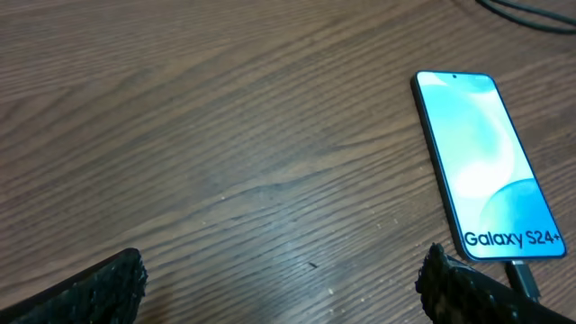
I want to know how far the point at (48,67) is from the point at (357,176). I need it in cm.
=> Around 24.4 cm
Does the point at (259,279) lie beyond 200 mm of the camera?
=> No
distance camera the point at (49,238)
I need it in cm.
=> Around 16.7 cm
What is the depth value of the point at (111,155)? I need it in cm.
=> Around 19.4 cm
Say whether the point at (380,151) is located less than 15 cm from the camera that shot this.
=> No
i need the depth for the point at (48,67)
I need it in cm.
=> Around 21.7 cm
